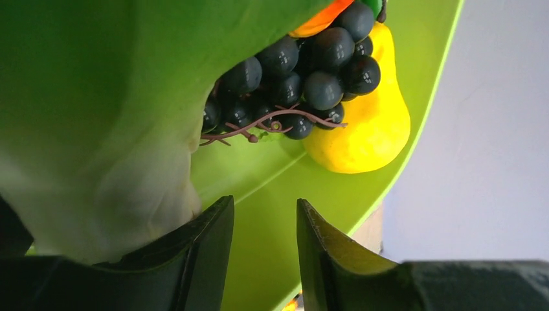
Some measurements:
> I'd like to know the distance between the surface at column 450, row 194 and the surface at column 121, row 212.
Approx. 43.5 centimeters.
> Measured from the camera, is the surface at column 57, row 137 farther than the surface at column 338, row 80? Yes or no?
No.
> Give me the depth of the surface at column 121, row 212.
Approx. 10.4 centimeters.
> I'd like the distance from the camera to the surface at column 334, row 153.
Approx. 18.3 centimeters.
> Which is farther out, the surface at column 83, row 240 or the surface at column 480, row 60?
The surface at column 480, row 60.
